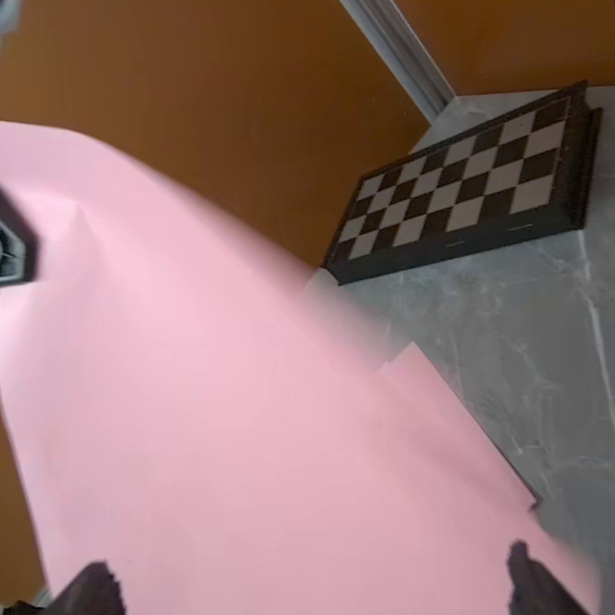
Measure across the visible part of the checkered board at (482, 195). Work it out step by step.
Actual size ≈ 32.2 cm
Endpoints: (324, 264), (593, 148)
Size in the image = √((593 − 324)² + (264 − 148)²) = 293 px
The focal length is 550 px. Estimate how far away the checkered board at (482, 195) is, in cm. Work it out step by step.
Distance = focal length × actual size ÷ size in the image = 550 × 32.2 ÷ 293 = 60.4 cm
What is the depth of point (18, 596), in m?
0.780
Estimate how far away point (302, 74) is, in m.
0.779
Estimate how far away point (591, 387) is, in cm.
39.3
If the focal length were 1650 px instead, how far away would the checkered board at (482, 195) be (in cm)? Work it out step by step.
Distance = focal length × actual size ÷ size in the image = 1650 × 32.2 ÷ 293 = 181.3 cm
